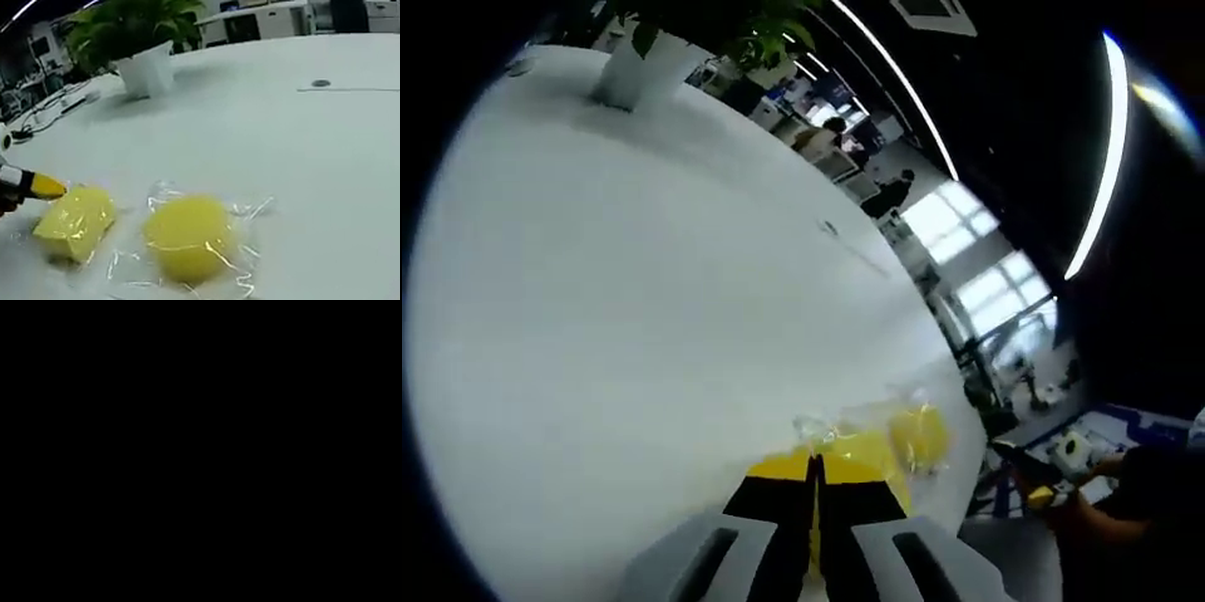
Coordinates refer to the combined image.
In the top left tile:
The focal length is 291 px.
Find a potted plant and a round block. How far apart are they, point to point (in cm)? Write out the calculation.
Potted plant: at (134, 32), depth ≈ 61.9 cm
Round block: at (190, 237), depth ≈ 23.7 cm
Gap in the image plane ≈ 45.9 cm
Depth gap = 61.9 − 23.7 = 38.2 cm
Straight-line distance = √(gap in the image plane² + depth gap²) = √(45.9² + 38.2²) = 59.7 cm
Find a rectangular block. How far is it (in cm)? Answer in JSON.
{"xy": [76, 222], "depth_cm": 29.8}
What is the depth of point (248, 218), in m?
0.295
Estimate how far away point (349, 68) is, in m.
0.616
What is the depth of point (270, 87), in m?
0.609
